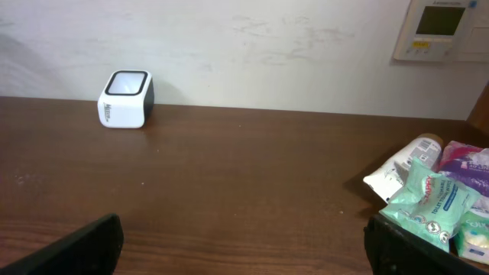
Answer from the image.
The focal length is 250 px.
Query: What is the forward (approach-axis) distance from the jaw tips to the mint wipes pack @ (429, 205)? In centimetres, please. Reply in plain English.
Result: Ignoring sideways offset, the mint wipes pack @ (429, 205) is ahead of the fingertips along the gripper's pointing direction by 16.0 cm.
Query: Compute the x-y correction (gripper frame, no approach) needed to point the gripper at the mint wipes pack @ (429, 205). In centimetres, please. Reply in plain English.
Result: The in-plane displacement from the gripper axis to the mint wipes pack @ (429, 205) amounts to 22.0 cm right and 12.4 cm down.
